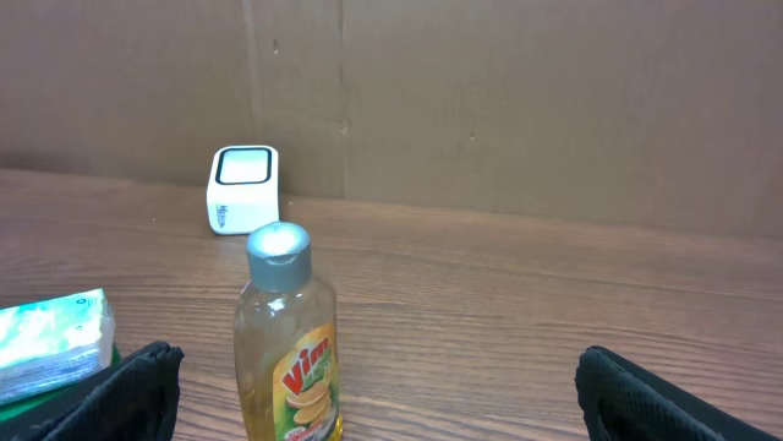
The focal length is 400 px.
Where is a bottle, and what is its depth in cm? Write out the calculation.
Position in the image: (284, 320)
Endpoints: (235, 334), (335, 329)
Span in the image = √((335 − 235)² + (334 − 329)²) = 100 px
Physical span ≈ 5.2 cm
Distance = focal length × physical span / span in the image = 400 × 5.2 / 100 = 20.8 cm
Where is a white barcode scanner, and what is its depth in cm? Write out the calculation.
Position in the image: (242, 208)
Endpoints: (207, 190), (277, 190)
Span in the image = 277 − 207 = 70 px
Physical span ≈ 8.8 cm
Distance = focal length × physical span / span in the image = 400 × 8.8 / 70 = 50.3 cm
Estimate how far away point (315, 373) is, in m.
0.215
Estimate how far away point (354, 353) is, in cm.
34.6
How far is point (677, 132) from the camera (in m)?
0.531
